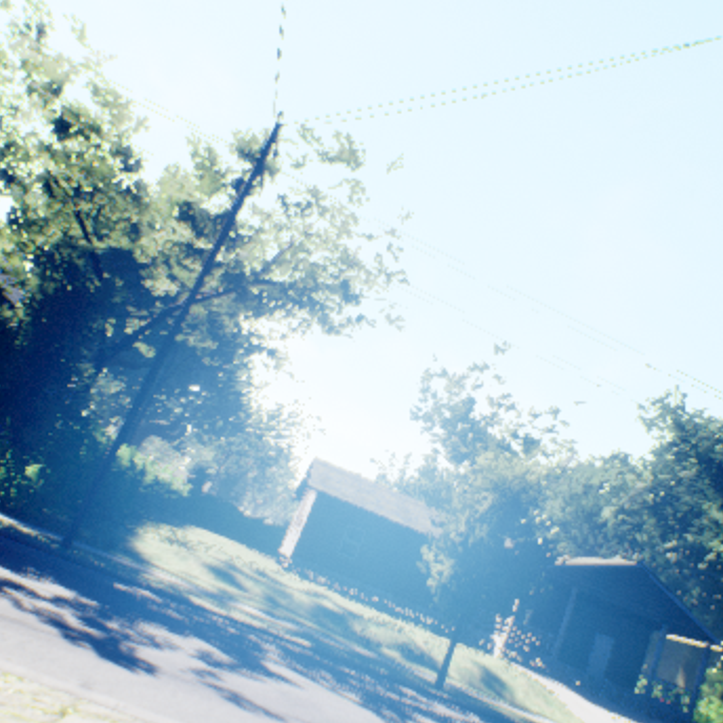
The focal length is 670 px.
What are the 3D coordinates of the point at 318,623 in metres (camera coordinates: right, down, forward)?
(-1.28, 8.29, 20.54)

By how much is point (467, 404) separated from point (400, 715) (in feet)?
166

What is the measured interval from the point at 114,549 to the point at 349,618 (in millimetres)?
7876

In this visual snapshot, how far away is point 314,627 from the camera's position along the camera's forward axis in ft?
64.5

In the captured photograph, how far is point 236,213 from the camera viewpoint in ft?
58.2

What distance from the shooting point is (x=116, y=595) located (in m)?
12.4

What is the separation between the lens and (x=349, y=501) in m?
33.2

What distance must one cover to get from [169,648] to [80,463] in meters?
13.3

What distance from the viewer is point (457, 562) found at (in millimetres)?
16229

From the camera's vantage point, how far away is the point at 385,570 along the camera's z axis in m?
33.8

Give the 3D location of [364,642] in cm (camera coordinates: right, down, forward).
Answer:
(16, 892, 2047)

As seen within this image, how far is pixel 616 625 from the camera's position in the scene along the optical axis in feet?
115

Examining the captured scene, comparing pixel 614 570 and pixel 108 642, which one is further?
pixel 614 570

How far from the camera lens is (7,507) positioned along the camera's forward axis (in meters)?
18.5

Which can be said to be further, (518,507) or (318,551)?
(318,551)

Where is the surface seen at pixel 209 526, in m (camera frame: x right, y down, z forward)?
(-12.01, 13.59, 54.16)

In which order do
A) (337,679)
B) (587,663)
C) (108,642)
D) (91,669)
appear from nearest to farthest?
(91,669) < (108,642) < (337,679) < (587,663)

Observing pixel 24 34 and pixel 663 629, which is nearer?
pixel 24 34

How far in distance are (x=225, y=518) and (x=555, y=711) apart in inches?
1467

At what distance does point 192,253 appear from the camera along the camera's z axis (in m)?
22.2

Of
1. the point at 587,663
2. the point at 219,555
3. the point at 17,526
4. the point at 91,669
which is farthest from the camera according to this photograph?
the point at 587,663

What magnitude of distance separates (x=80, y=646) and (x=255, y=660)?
3954 millimetres

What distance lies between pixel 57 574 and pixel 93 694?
22.0 ft
